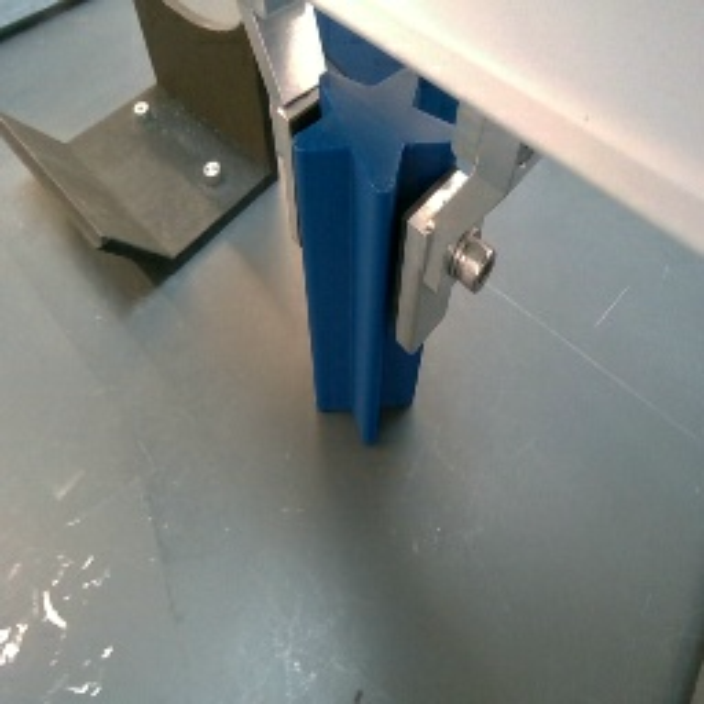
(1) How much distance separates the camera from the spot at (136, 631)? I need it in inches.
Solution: The camera is 6.0 in from the spot at (136, 631).
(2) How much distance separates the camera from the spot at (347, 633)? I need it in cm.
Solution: Roughly 15.1 cm from the viewpoint.
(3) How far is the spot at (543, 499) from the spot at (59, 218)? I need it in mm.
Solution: approx 282 mm
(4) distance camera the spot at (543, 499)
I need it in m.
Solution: Looks like 0.170 m.
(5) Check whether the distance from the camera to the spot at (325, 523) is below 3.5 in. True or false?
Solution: False
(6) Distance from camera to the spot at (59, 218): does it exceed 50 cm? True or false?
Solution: False
